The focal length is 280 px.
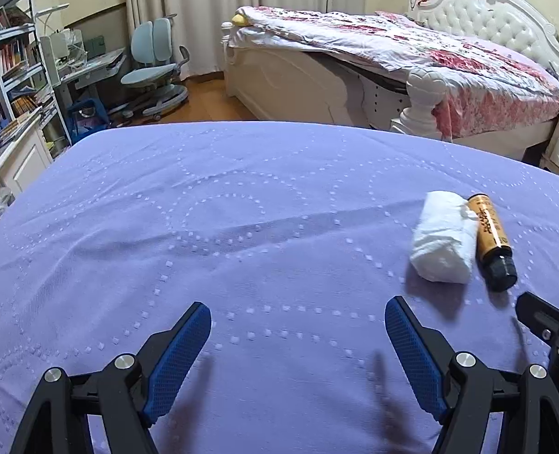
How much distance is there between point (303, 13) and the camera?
5.234 ft

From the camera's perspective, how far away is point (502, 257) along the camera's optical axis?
0.13 m

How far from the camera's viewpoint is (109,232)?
18.5 cm

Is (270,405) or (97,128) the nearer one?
(270,405)

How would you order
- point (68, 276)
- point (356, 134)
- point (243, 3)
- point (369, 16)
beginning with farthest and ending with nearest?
point (243, 3), point (369, 16), point (356, 134), point (68, 276)

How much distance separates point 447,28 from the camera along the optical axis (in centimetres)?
176.7

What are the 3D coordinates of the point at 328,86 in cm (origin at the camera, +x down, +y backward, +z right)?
(-47.8, -85.4, 16.0)

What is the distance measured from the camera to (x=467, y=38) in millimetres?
1373

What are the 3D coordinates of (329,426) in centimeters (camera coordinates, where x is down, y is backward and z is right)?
(8.6, -9.7, 2.0)

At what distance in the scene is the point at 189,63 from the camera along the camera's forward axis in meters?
2.28

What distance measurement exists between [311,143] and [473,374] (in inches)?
9.22

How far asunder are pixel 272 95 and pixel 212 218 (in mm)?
1372

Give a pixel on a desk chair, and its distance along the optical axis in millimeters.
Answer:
[154, 72], 1730 millimeters

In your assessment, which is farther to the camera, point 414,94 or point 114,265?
point 414,94

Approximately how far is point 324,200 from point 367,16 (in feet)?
8.50

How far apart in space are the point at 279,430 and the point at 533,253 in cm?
21.2

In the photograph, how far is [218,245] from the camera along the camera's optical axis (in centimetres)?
17.2

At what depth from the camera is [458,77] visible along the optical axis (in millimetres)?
575
